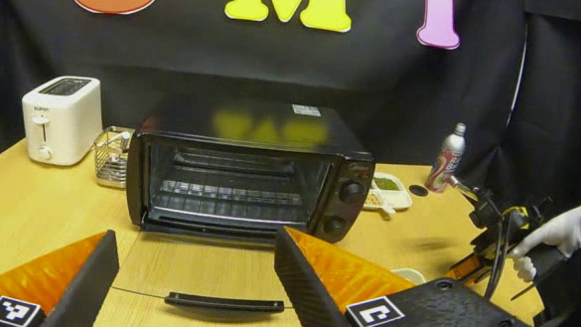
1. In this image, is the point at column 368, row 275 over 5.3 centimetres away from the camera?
yep
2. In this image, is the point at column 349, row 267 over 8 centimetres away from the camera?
yep
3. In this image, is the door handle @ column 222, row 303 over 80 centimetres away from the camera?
nope
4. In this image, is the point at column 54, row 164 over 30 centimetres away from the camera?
yep
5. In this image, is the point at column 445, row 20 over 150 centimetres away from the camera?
nope
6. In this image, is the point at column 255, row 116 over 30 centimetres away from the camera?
yep
